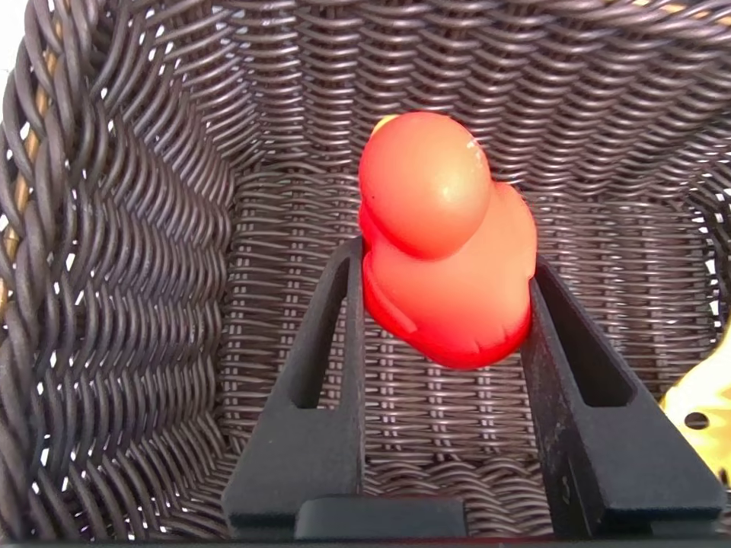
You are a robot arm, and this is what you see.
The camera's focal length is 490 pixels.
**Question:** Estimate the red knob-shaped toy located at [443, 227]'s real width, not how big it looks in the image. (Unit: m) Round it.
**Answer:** The red knob-shaped toy located at [443, 227]: about 0.04 m.

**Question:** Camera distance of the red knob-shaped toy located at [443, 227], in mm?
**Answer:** The camera is 93 mm from the red knob-shaped toy located at [443, 227].

